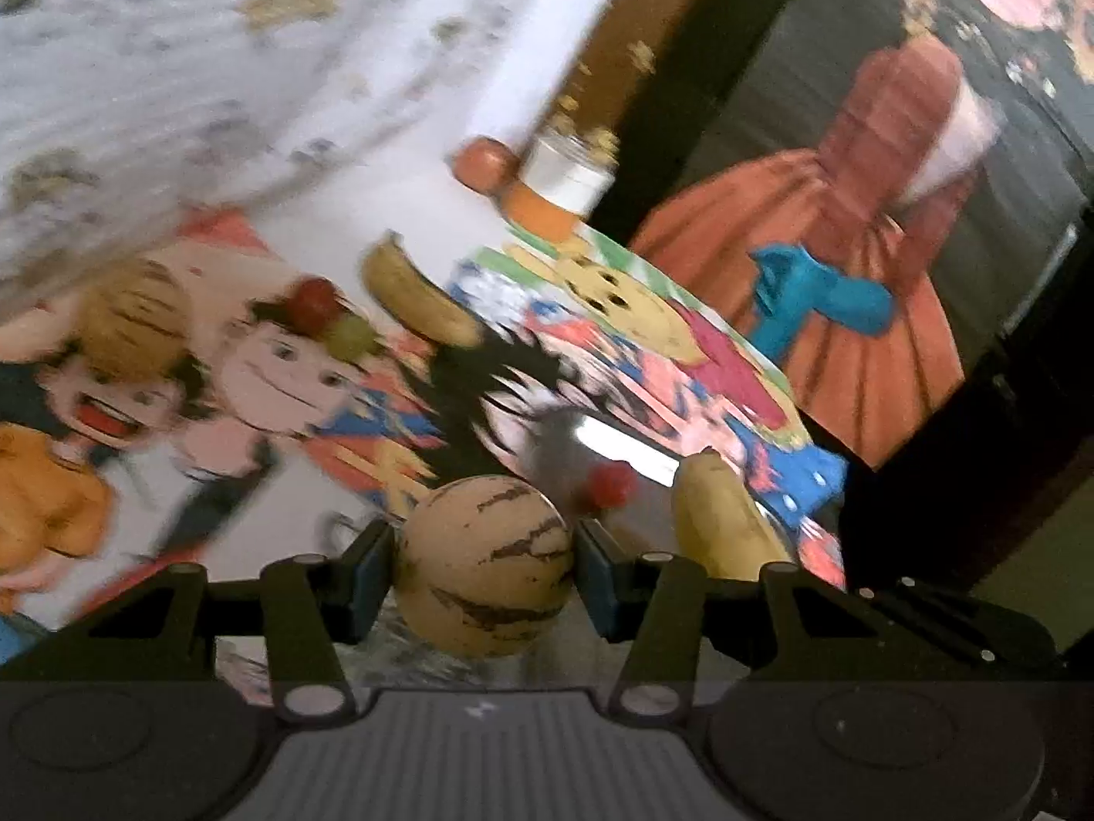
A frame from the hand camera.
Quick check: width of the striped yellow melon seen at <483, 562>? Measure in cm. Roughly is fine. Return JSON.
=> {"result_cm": 4}
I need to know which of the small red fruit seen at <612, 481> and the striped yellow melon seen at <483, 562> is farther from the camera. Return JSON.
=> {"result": "small red fruit"}
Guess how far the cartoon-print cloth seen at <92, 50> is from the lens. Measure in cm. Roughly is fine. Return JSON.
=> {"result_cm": 14}
